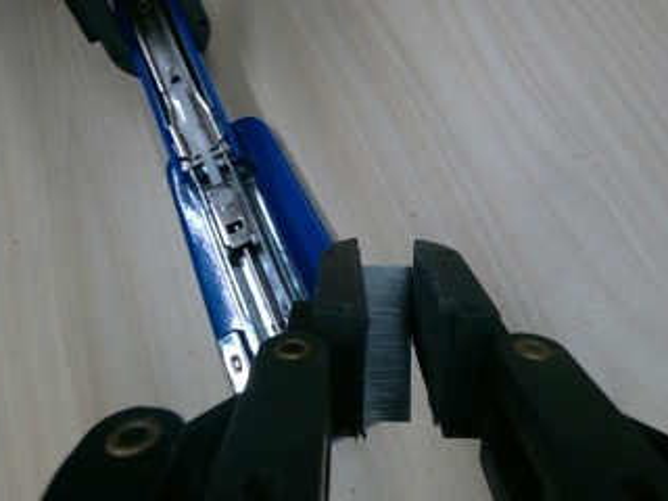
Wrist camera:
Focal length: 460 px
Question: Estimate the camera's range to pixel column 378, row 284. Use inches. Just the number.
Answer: 4.1

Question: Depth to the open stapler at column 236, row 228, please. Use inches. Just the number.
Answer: 6.4

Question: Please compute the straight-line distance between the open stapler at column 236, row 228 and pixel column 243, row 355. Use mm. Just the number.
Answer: 45

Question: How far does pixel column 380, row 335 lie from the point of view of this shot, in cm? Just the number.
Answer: 9.7

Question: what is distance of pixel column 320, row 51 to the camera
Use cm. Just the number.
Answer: 21.2

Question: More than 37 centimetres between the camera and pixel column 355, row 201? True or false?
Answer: false

